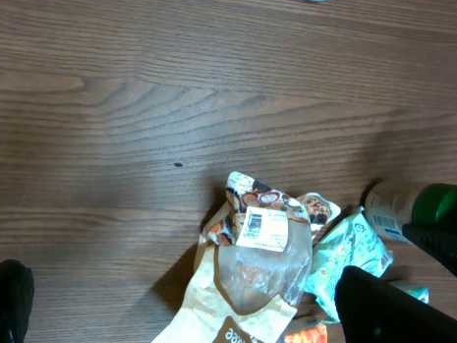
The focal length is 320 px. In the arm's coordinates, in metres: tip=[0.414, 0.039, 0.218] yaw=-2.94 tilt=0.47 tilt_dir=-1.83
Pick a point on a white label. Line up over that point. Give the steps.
White label: at (264, 229)
Spot straight below the gripper: (130, 193)
Error right in the image ≈ 0.117 m
Error up in the image ≈ -0.028 m
Image right, in the arm's axes = (cos(yaw), sin(yaw)) = (cos(-2.94), sin(-2.94)) = (-0.980, -0.200)
Image up, in the arm's axes = (-sin(yaw), cos(yaw)) = (0.200, -0.980)
Move = error right × image right + error up × image up = 0.117 × (-0.980, -0.200) + (-0.028) × (0.200, -0.980) = (-0.120, 0.004) m
New position = tip + move = (0.414, 0.039) + (-0.120, 0.004) = (0.294, 0.043) m
Distance to move = √((-0.120)² + 0.004²) = 0.120 m
Lined up already (within 0.02 m)? 0.120 ≥ 0.02, so no
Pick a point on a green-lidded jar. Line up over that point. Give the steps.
Green-lidded jar: at (441, 205)
Spot straight below the gripper: (130, 193)
Error right in the image ≈ 0.283 m
Error up in the image ≈ -0.007 m
Image right, in the arm's axes = (cos(yaw), sin(yaw)) = (cos(-2.94), sin(-2.94)) = (-0.980, -0.200)
Image up, in the arm's axes = (-sin(yaw), cos(yaw)) = (0.200, -0.980)
Move = error right × image right + error up × image up = 0.283 × (-0.980, -0.200) + (-0.007) × (0.200, -0.980) = (-0.279, -0.050) m
New position = tip + move = (0.414, 0.039) + (-0.279, -0.050) = (0.135, -0.011) m
Distance to move = √((-0.279)² + (-0.050)²) = 0.283 m
Lined up already (within 0.02 m)? 0.283 ≥ 0.02, so no
